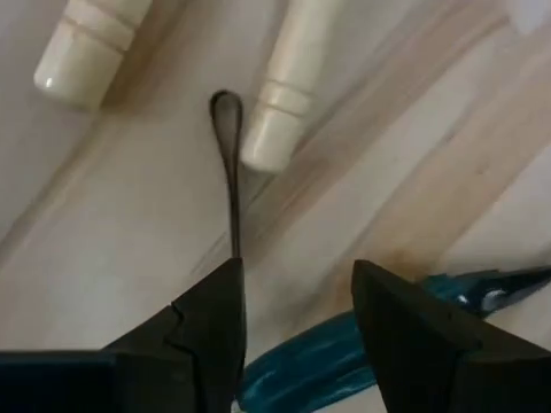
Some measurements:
> What's the camera depth reading for the point near 493,285 (centimeters)? Reply in plain English.
The distance from the camera to the point near 493,285 comes out to 16.5 cm.
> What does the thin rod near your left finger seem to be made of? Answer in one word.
Metal
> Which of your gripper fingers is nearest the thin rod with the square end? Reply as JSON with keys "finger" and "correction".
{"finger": "left", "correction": "The end of the thin rod is a rounded loop, not square."}
> How far are the point near 493,285 and the spot at pixel 292,265 from each other (centimeters)? Reply in plain English.
Taking depth into account, the point near 493,285 and the spot at pixel 292,265 are 9.0 cm apart.
> Would you say the spot at pixel 16,106 or the spot at pixel 269,275 is farther from the camera? Reply in plain English.
Of the pair the spot at pixel 16,106 and the spot at pixel 269,275, the one farther out is the spot at pixel 269,275.
> Need depth of the spot at pixel 290,215 from the camera. (in centimeters) Reply in plain English.
In this image, the depth of the spot at pixel 290,215 is roughly 14.8 cm.
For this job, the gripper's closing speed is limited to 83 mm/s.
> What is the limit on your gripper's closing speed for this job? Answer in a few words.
83 mm/s
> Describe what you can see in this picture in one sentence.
Two black gripper fingers reach in over a pale, brown-streaked surface holding a thin dark rod with a looped end, two cream-coloured handles and a glossy teal object.
